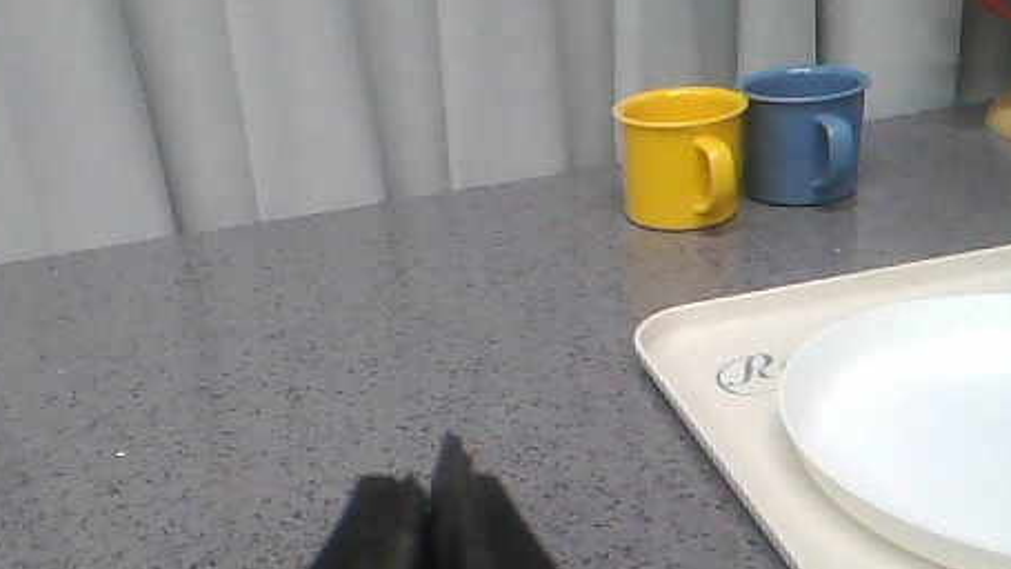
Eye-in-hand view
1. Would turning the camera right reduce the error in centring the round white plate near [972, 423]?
Yes
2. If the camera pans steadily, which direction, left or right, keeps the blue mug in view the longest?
Right
